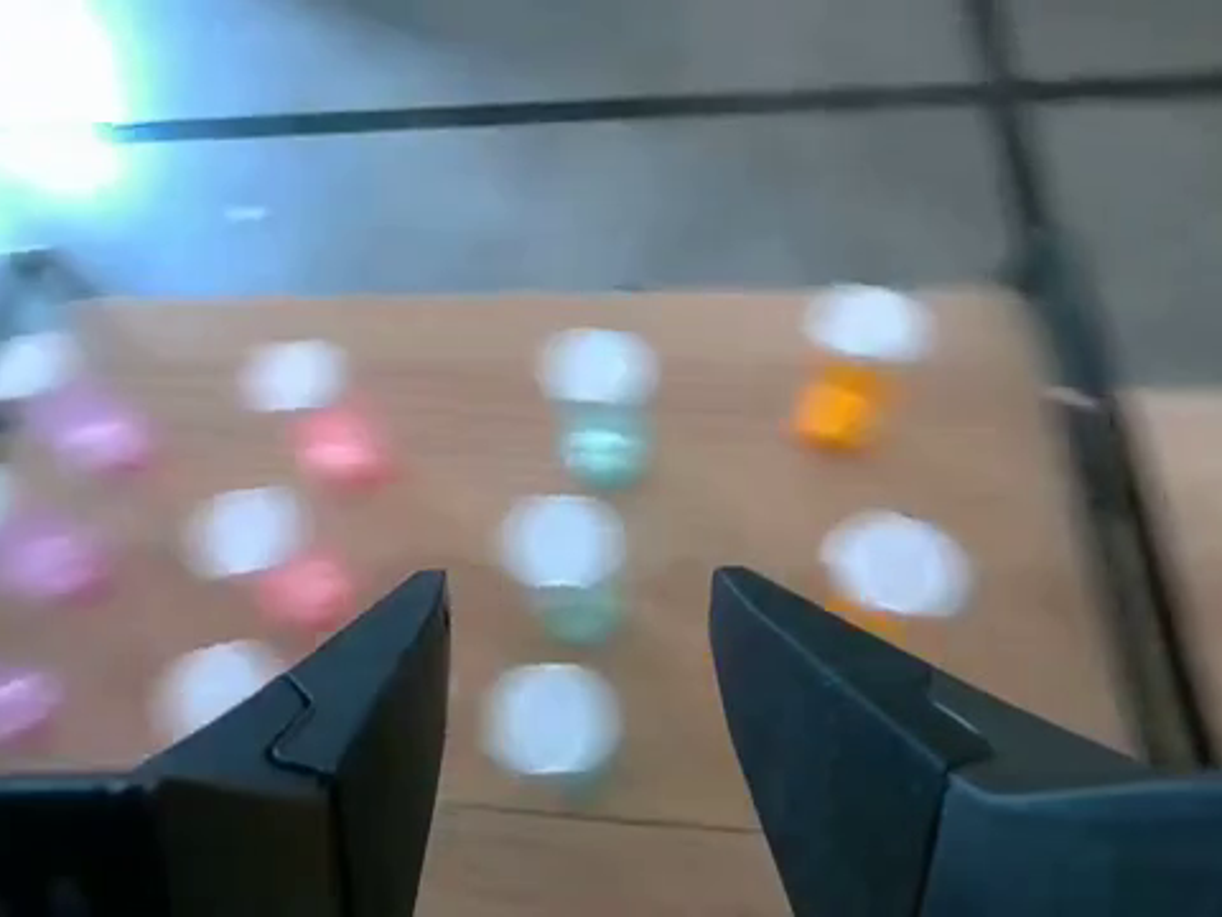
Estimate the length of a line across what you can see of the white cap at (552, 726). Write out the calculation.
Physical span: about 2.4 cm
Edges: (552, 666), (552, 773)
Apparent span = 773 - 666 = 107 px
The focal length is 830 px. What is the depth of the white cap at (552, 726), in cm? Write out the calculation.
Depth = focal length * physical span / apparent span = 830 * 2.4 / 107 = 18.6 cm
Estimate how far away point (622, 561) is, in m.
0.277
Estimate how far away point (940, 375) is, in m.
0.295
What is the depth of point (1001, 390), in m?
0.290
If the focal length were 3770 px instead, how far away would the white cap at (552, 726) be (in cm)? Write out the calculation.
Depth = focal length * physical span / apparent span = 3770 * 2.4 / 107 = 84.6 cm
